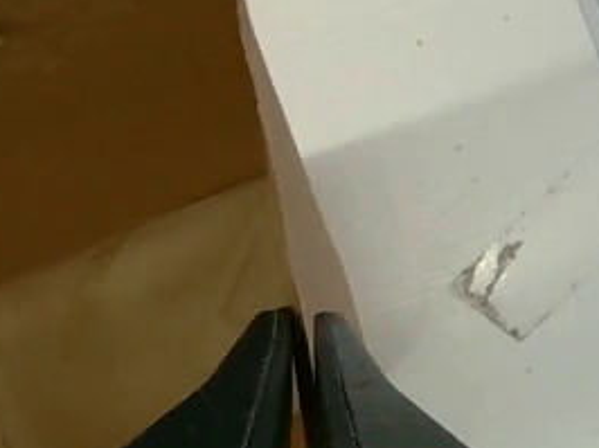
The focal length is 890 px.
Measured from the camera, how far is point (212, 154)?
340mm

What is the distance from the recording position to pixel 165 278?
1.356ft

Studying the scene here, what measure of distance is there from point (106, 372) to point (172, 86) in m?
0.205

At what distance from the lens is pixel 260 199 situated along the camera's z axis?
0.409m

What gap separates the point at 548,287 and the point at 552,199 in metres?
0.043

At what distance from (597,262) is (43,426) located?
0.903 ft

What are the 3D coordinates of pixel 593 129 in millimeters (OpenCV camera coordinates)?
(145, -47, 435)

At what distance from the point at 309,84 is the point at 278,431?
0.353 meters

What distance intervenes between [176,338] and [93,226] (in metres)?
0.068

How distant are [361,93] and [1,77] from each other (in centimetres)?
26.2

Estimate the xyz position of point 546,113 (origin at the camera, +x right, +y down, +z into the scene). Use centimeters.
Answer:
(12.2, -5.4, 43.7)

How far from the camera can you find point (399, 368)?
43.0 cm

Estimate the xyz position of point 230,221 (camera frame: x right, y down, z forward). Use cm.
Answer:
(-3.2, -0.1, 41.0)

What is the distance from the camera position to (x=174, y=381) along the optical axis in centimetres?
41.1

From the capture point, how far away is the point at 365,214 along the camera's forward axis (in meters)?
0.439

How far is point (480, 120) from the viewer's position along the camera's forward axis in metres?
0.439

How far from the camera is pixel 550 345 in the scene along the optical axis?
425 mm

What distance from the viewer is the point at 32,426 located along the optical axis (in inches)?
16.36
